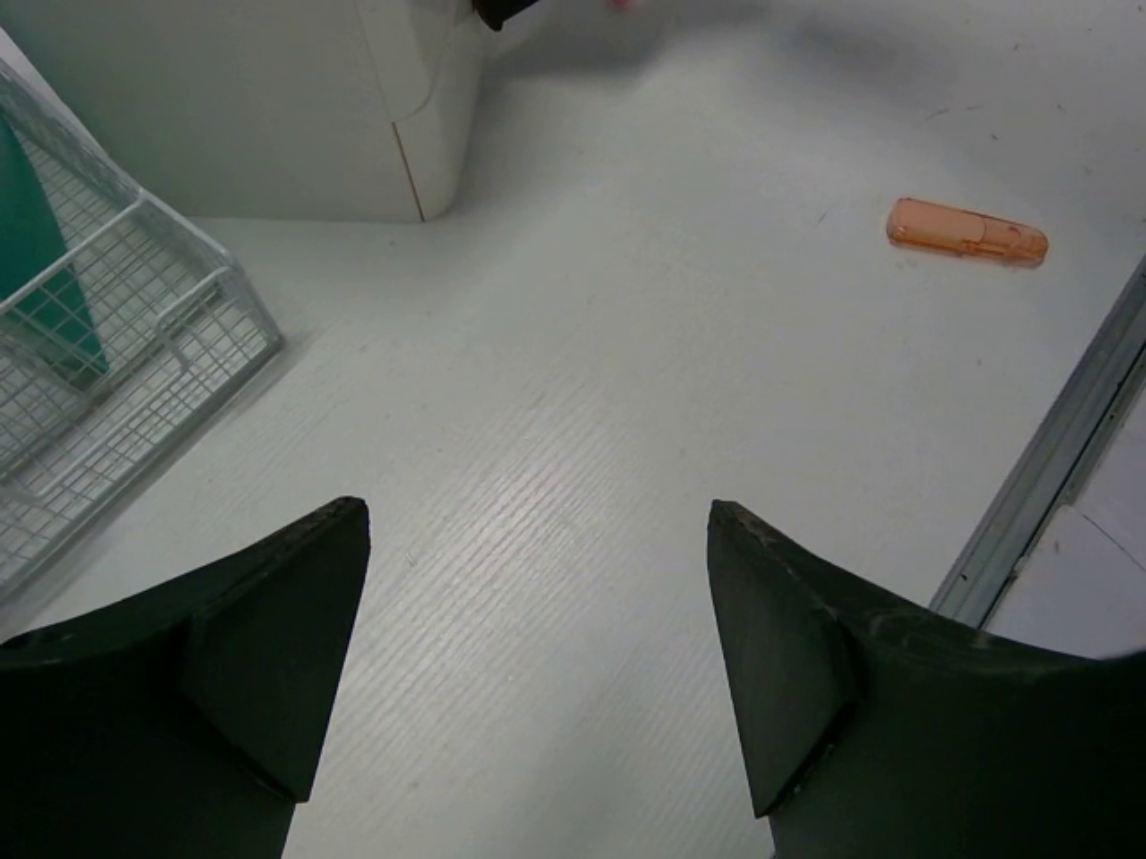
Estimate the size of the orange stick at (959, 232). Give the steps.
Actual size ≈ 8.6 cm
Opposite edges: (889, 218), (1045, 250)
Size in pixels = √((1045 − 889)² + (250 − 218)²) = 159 px
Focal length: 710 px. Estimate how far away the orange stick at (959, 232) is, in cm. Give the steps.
Distance = focal length × actual size / size in pixels = 710 × 8.6 / 159 = 38.4 cm
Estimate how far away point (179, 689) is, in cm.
7.7
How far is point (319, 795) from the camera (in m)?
0.300
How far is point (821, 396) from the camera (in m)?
0.365
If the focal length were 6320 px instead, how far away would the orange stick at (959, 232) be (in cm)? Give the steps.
Distance = focal length × actual size / size in pixels = 6320 × 8.6 / 159 = 341.8 cm
